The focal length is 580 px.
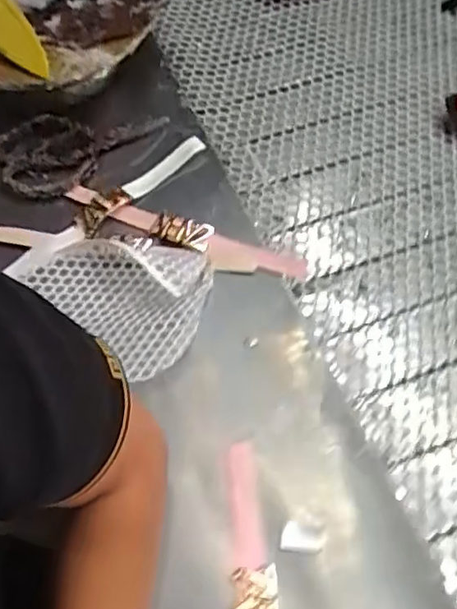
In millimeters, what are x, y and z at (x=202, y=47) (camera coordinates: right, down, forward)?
(-31, -312, 757)

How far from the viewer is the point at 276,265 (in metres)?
0.548

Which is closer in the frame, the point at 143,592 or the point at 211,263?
the point at 143,592

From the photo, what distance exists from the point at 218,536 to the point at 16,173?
1.354 ft

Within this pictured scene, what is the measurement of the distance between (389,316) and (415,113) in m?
0.283

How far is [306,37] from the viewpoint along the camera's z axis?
0.781 metres

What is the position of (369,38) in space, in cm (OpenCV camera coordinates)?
(18.3, -34.0, 79.3)

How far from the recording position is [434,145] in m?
0.677

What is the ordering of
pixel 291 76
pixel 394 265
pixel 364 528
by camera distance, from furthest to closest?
pixel 291 76, pixel 394 265, pixel 364 528

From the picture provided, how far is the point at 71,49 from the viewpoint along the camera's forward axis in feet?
2.015

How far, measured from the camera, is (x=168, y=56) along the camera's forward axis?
2.403ft

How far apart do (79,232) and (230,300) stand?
161mm

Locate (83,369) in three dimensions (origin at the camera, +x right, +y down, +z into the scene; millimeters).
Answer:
(-71, 32, 283)

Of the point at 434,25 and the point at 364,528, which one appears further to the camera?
the point at 434,25

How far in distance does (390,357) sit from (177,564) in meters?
0.266

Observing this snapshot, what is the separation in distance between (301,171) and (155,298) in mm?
241

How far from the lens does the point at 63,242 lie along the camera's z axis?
1.852 ft

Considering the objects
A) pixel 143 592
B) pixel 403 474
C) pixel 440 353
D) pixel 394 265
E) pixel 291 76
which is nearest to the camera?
pixel 143 592

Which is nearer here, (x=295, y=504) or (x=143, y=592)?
(x=143, y=592)

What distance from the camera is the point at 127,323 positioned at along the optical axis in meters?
0.517

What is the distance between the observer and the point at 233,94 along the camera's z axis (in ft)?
2.454

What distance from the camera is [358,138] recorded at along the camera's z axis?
679 mm

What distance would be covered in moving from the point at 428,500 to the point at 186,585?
0.693 ft
